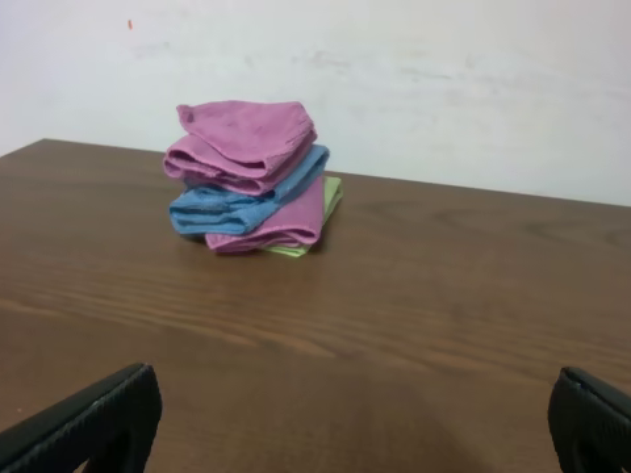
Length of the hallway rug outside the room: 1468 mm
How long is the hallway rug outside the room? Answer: The hallway rug is 1468 mm long.
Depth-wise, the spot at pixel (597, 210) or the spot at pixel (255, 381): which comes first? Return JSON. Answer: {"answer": "spot at pixel (255, 381)"}
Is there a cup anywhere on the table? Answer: No, there isn't.
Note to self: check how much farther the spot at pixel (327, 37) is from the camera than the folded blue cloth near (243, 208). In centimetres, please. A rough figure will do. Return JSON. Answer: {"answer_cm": 18}
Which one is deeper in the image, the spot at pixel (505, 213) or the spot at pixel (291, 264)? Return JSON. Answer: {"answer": "spot at pixel (505, 213)"}
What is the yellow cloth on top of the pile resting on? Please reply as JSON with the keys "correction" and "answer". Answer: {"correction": "The cloth on top is pink, not yellow.", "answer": "It rests on the other folded cloths, with a blue one below."}
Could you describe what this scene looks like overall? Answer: A small pile of folded cloths in pink, blue and green sits toward the back of a dark brown wooden surface. Behind it is a plain whitish wall, and two dark gripper fingers poke in at the lower corners.
